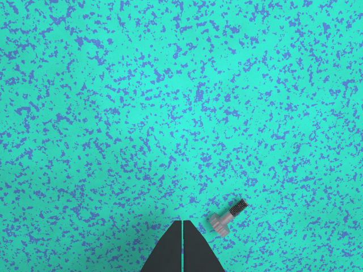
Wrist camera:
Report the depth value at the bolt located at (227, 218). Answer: 15.0 centimetres.
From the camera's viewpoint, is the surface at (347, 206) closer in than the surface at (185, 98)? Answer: Nope.
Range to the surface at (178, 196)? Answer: 15.8 centimetres.
